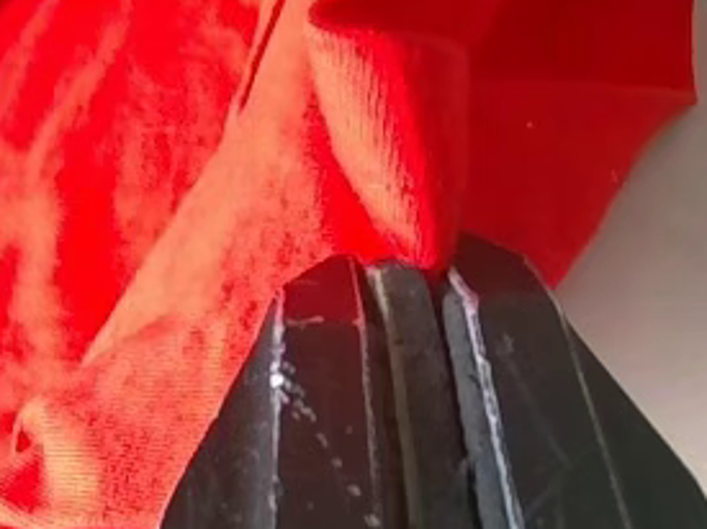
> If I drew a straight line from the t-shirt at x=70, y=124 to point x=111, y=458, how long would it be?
11.5 centimeters
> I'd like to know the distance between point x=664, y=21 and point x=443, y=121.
6.0 centimeters
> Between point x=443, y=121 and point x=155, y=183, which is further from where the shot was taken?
point x=155, y=183
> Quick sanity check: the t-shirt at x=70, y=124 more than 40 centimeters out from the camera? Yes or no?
no
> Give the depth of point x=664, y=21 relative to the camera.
13.9 centimeters
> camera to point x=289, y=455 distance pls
6.4 centimeters
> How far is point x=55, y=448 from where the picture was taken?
11.7 centimeters
